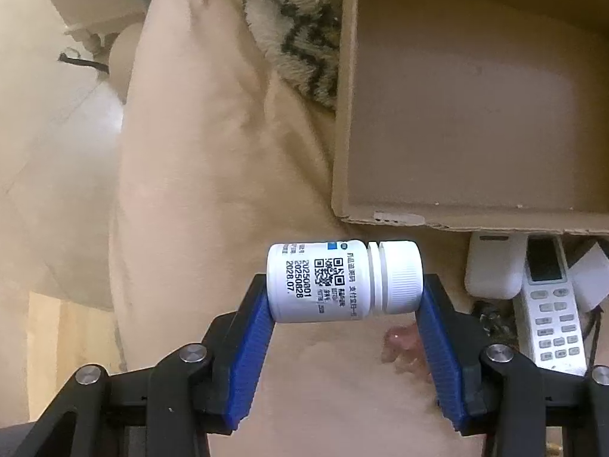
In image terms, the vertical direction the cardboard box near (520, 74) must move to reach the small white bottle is down.
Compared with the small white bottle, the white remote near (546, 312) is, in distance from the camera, farther.
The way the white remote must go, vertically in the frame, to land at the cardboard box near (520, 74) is up.
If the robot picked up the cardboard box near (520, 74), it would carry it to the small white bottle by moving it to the left in the frame.
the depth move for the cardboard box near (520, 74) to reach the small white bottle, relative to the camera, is closer
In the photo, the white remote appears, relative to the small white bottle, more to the right.
